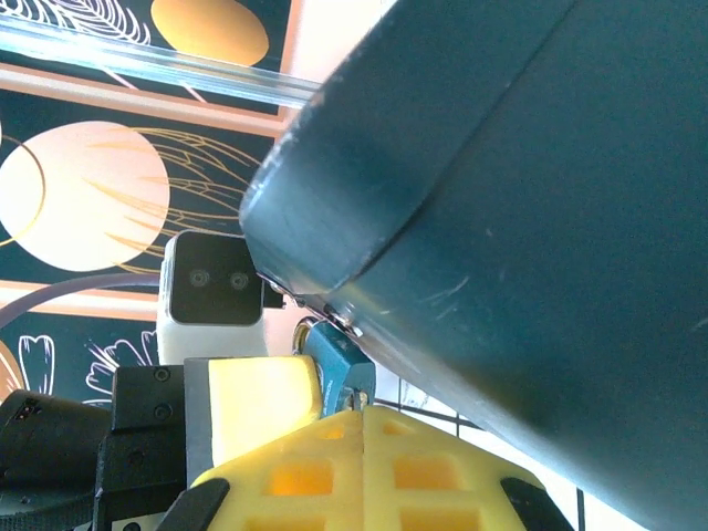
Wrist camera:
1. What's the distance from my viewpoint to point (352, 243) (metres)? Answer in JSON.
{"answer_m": 0.068}
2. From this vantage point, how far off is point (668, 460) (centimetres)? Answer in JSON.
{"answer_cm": 6.7}
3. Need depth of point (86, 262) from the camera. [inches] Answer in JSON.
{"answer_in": 26.6}
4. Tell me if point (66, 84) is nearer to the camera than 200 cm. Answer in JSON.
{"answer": true}
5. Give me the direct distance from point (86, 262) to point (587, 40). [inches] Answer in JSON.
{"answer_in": 30.1}
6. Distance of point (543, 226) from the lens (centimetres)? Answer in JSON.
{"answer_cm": 6.1}
